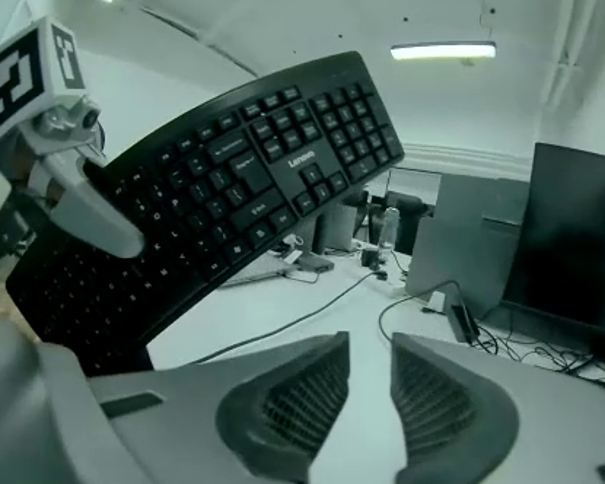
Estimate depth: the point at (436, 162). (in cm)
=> 285.4 cm.
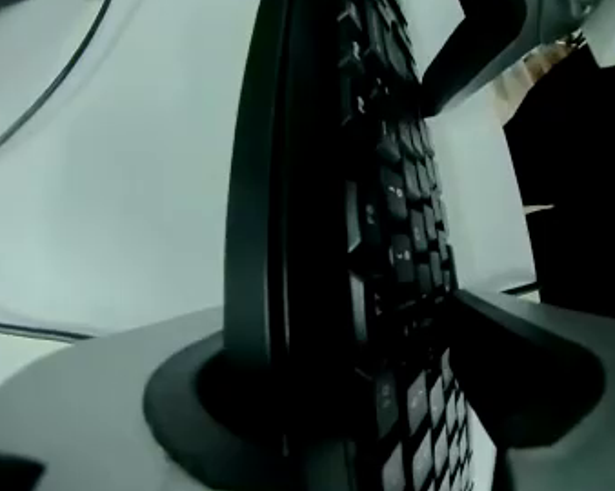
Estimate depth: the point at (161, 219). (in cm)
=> 15.6 cm.
